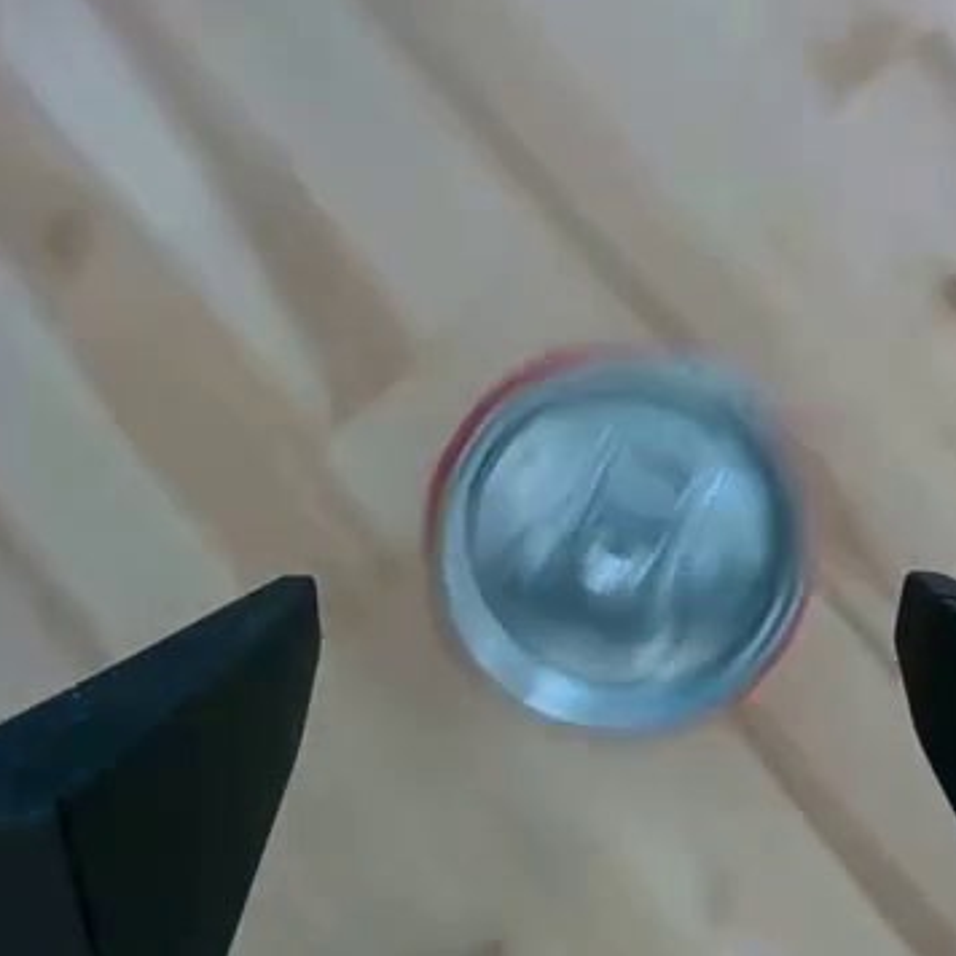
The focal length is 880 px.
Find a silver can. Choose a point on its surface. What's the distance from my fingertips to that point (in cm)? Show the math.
Where the fingertips would meet: pixel (623, 629), depth ≈ 10.9 cm
Silver can: pixel (613, 514), depth ≈ 12.9 cm
Ahead = object depth - fingertip depth = 12.9 - 10.9 = 2.0 cm
Right of the fingertips ≈ 0.0 cm
Down from the fingertips ≈ -1.3 cm
Total distance = √(ahead² + right² + down²) = √(2.0² + 0.0² + (-1.3)²) = 2.4 cm
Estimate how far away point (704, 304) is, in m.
0.258
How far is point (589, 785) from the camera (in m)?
0.249
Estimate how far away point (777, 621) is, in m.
0.128
